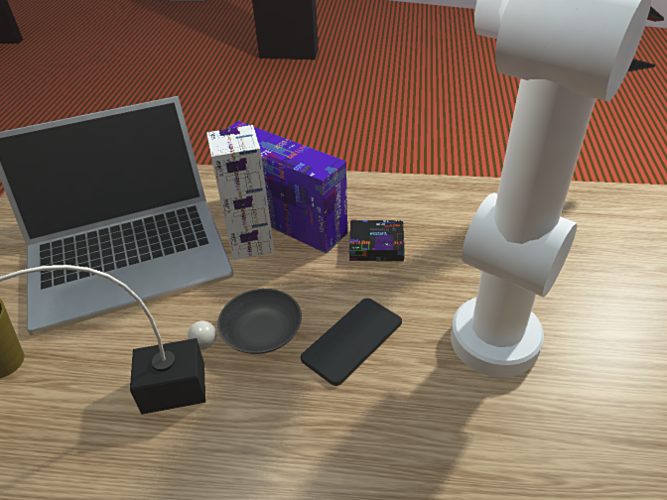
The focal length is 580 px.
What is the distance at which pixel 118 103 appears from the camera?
8.875 feet

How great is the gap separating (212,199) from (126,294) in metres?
0.263

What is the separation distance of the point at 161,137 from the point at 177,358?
1.429 feet

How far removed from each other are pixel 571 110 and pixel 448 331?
1.277 feet

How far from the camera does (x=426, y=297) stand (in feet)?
2.856

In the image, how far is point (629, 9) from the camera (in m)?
0.450

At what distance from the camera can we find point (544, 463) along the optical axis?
670 mm

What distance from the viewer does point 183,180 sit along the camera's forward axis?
1025mm

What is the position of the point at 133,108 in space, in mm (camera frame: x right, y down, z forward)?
(-335, -237, 970)

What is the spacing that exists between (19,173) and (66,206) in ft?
0.282

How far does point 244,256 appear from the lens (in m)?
0.945

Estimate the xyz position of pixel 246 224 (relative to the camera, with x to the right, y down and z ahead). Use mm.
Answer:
(-136, -40, 903)

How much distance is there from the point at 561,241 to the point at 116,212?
0.734 meters

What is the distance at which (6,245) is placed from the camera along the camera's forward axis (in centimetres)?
99.2

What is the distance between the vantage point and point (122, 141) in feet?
3.205

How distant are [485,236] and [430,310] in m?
0.228

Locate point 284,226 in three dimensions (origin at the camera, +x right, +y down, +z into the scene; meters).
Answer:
(-0.083, -0.039, 0.976)

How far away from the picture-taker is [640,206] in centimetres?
101.1
